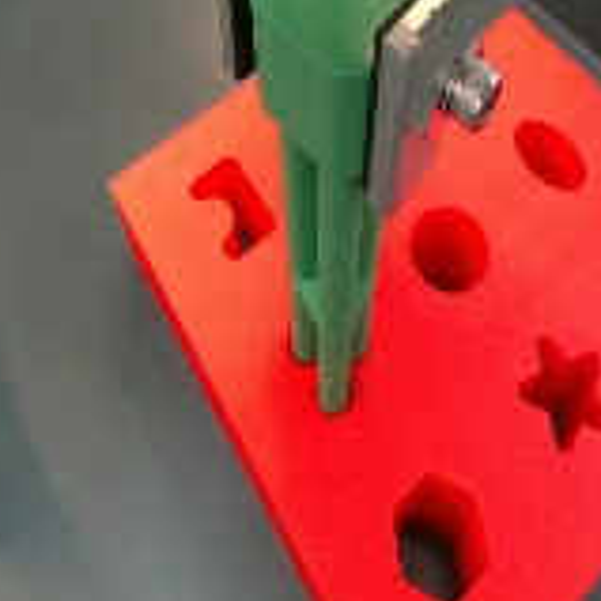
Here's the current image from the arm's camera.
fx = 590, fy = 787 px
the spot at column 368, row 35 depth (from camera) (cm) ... 12
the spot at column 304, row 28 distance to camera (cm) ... 12
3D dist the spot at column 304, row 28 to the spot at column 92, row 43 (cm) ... 32
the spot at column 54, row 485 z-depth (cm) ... 28
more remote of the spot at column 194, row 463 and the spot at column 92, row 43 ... spot at column 92, row 43
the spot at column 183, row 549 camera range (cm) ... 27
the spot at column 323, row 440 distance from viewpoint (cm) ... 24
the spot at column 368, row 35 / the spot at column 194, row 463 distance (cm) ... 20
